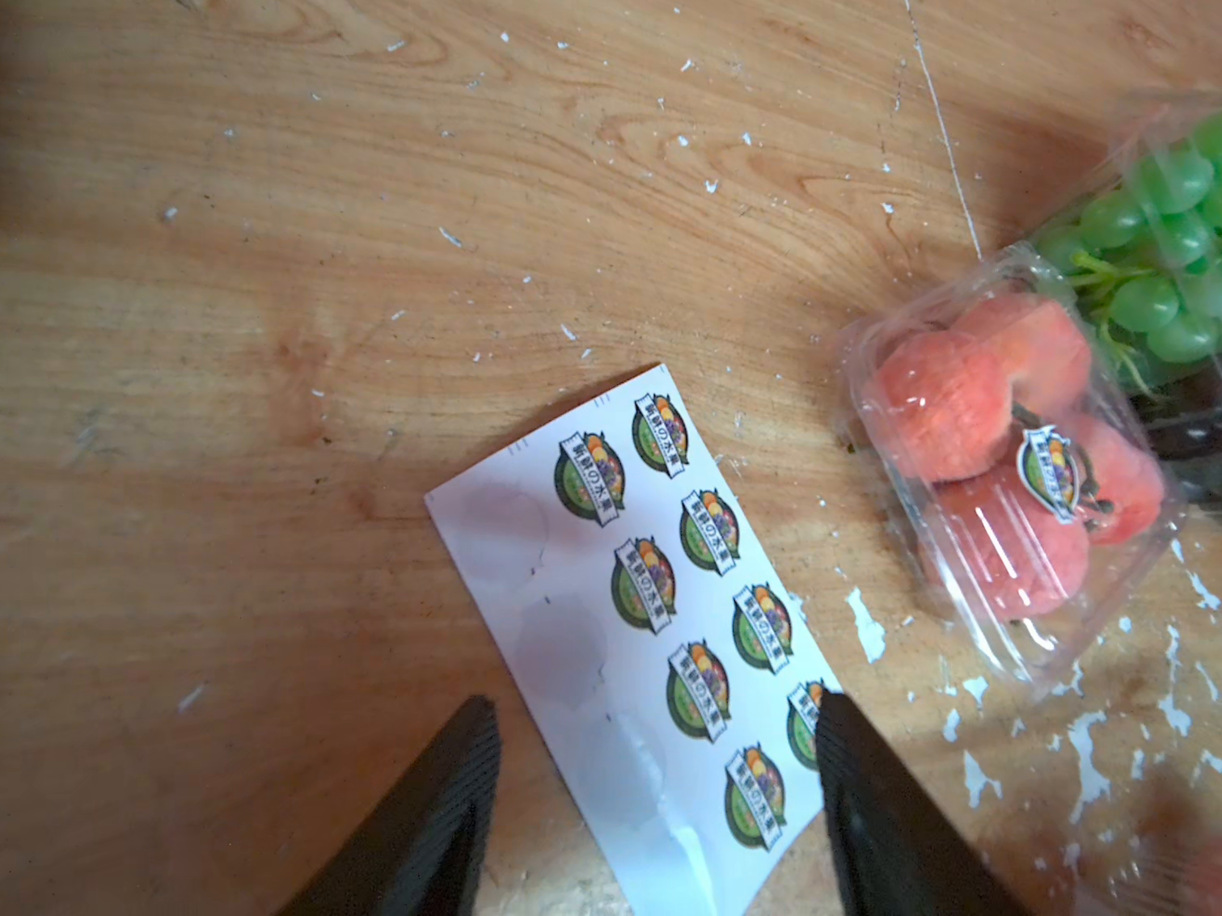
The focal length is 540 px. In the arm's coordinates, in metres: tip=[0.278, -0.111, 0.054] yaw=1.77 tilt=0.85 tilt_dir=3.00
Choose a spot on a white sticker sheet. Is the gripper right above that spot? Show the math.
White sticker sheet: at (623, 619)
Going straight down, the gripper lands at: (589, 690)
Offset right in the image ≈ 0.008 m
Offset up in the image ≈ 0.016 m
Image right, in the arm's axes = (cos(yaw), sin(yaw)) = (cos(1.77), sin(1.77)) = (-0.198, 0.980)
Image up, in the arm's axes = (-sin(yaw), cos(yaw)) = (-0.980, -0.198)
Move = offset right × image right + offset up × image up = 0.008 × (-0.198, 0.980) + 0.016 × (-0.980, -0.198) = (-0.017, 0.005) m
New position = tip + move = (0.278, -0.111) + (-0.017, 0.005) = (0.261, -0.106) m
Length of the move = √((-0.017)² + 0.005²) = 0.018 m
Lined up (within 0.02 m)? 0.018 < 0.02, so yes
